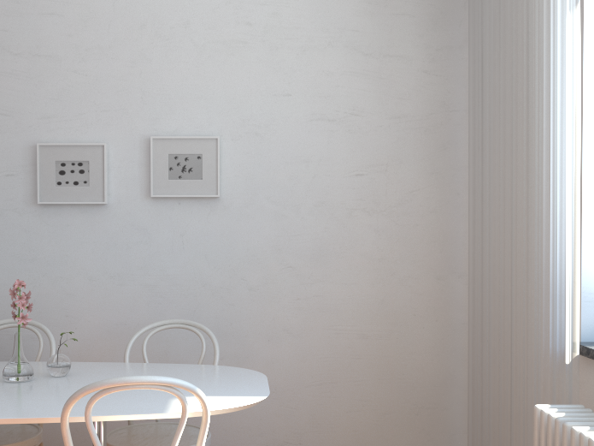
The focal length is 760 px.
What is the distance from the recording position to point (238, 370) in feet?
9.10

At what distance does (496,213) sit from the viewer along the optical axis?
9.87 ft

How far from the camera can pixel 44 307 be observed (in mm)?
3394

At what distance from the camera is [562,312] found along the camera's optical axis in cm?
240

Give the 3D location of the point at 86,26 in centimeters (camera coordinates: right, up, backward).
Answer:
(-96, 89, -343)

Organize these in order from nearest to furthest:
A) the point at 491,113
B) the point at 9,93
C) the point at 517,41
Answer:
the point at 517,41
the point at 491,113
the point at 9,93

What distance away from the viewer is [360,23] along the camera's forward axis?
3.52 metres

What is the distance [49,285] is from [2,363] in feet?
1.94

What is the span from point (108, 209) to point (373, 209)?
121 cm

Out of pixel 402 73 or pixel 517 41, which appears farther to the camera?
pixel 402 73

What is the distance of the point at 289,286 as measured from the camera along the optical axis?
3.48 m

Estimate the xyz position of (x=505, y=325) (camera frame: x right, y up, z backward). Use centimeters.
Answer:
(78, -39, -290)

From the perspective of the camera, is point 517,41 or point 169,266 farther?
point 169,266

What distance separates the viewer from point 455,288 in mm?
3539

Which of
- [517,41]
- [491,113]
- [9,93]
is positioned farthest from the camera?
[9,93]

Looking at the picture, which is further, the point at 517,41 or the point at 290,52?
the point at 290,52

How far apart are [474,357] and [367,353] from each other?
496 mm

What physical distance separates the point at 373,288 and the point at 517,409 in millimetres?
941

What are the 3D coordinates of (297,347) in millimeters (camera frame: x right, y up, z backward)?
(0, -571, -3480)

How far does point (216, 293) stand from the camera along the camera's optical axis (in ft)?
11.3

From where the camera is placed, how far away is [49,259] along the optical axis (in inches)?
134

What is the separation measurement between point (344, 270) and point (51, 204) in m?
1.37

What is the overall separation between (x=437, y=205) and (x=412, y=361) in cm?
73
